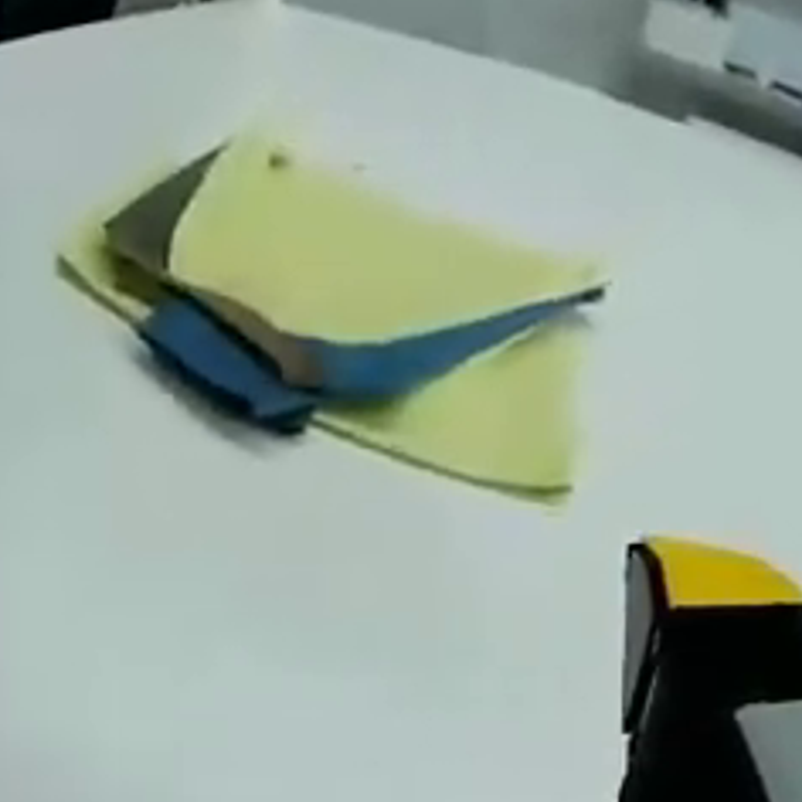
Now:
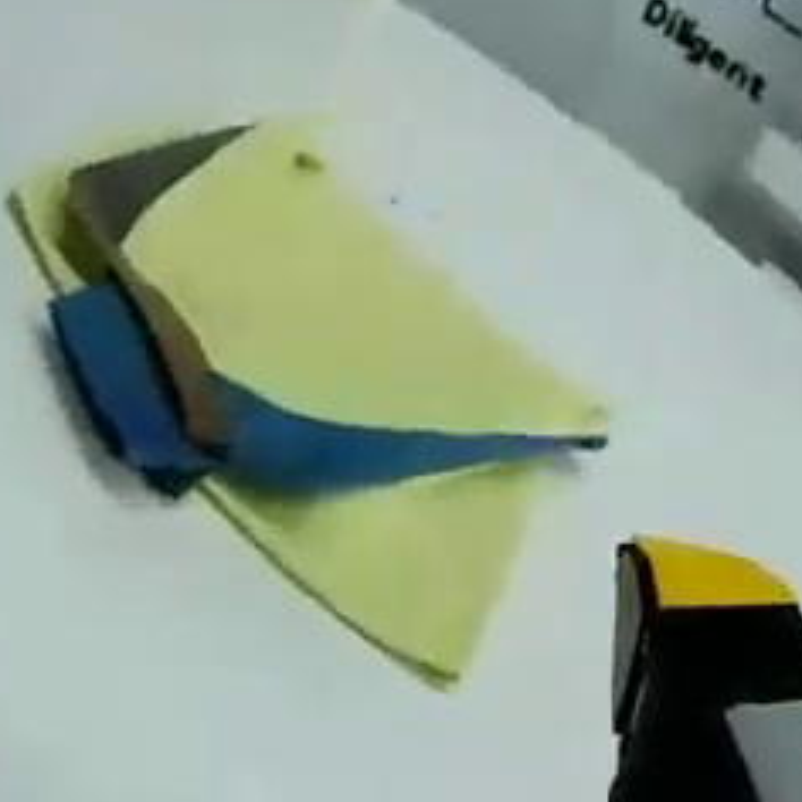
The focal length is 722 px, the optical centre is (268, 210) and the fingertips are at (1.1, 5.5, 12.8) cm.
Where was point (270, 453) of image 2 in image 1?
[356, 378]
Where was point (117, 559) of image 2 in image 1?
[260, 491]
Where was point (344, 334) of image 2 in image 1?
[369, 278]
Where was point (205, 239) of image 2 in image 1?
[228, 243]
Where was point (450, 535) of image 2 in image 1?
[515, 392]
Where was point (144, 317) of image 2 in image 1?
[215, 313]
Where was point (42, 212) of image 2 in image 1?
[93, 264]
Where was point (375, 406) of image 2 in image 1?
[418, 317]
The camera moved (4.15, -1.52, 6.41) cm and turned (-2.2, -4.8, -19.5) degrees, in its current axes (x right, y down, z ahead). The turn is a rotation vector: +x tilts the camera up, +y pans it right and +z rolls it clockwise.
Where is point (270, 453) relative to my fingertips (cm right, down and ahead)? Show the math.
Match in image 1: (356, 378)
Lens distortion: small
Corrected for the turn = (356, 378) rotated by (2.2, 4.8, 19.5) degrees = (359, 381)
Shift in x = 359 − 270 = 89 px
Pixels from centre = 359 − 268 = 91 px
Depth = (focal length × move right − pixels from centre × move ahead) / shift = (722 × 4.15 − 91 × 6.41) / 89 = (2996.3 − 583.31) / 89 = 2412.99 / 89 = 27.1 cm
Right of the camera ≈ 0.1 cm
Down from the camera ≈ 9.6 cm
Offset = (right, down, depth) − fingertips = (0.1, 9.6, 27.1) − (1.1, 5.5, 12.8) = (-1.0, 4.1, 14.3) cm
Between the fingers? no
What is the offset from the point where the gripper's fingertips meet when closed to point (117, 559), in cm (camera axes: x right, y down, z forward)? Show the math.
Match in image 1: (260, 491)
Lens distortion: too large to triangulate
Estimated depth ≈ 22.2 cm
Right of the camera ≈ -5.2 cm
Down from the camera ≈ 11.9 cm
Offset = (right, down, depth) − fingertips = (-5.2, 11.9, 22.2) − (1.1, 5.5, 12.8) = (-6.3, 6.4, 9.4) cm
Between the fingers? no
